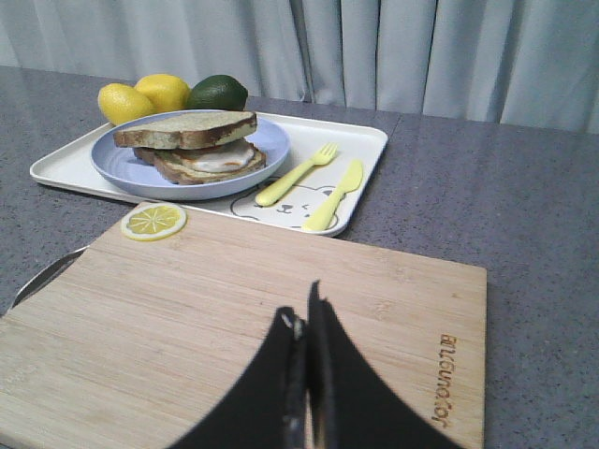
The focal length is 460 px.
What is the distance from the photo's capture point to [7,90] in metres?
0.812

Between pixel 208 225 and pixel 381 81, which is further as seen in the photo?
pixel 381 81

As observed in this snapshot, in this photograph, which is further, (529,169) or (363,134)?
(363,134)

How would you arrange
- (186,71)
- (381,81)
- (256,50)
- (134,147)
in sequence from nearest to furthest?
(134,147) < (381,81) < (256,50) < (186,71)

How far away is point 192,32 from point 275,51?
150 millimetres

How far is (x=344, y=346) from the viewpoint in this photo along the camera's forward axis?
9.1 cm

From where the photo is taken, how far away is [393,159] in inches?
22.61

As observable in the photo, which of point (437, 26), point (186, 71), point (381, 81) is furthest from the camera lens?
point (186, 71)

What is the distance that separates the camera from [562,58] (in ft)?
1.956

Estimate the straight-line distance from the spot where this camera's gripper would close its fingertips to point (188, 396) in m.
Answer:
0.195

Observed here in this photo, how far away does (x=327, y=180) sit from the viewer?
522 millimetres

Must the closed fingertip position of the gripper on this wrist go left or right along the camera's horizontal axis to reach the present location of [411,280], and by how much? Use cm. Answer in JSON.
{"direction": "right", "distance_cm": 8.5}

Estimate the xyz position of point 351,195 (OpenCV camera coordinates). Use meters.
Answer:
(0.052, -0.020, 0.490)

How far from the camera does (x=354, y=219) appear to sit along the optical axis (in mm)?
462

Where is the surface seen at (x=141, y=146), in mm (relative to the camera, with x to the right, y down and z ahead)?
(-179, -76, 509)

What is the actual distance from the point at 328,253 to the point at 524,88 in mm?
421

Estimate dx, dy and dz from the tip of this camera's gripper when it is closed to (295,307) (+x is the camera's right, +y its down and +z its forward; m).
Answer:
(-0.007, 0.037, 0.224)

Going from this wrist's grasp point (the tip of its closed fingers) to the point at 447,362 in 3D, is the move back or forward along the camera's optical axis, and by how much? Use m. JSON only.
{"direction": "forward", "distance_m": 0.181}

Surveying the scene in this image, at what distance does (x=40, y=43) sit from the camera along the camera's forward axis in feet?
2.847

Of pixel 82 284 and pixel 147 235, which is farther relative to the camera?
pixel 147 235

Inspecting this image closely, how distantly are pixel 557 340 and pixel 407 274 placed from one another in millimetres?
113

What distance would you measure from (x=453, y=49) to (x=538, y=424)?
1.631ft

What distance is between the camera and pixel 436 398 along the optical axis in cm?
27.7

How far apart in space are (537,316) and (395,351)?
0.126m

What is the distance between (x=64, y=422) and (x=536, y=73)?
2.119 ft

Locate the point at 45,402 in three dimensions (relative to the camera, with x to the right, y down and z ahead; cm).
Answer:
(-15.5, 11.3, 27.9)

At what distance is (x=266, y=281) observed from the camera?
1.200 feet
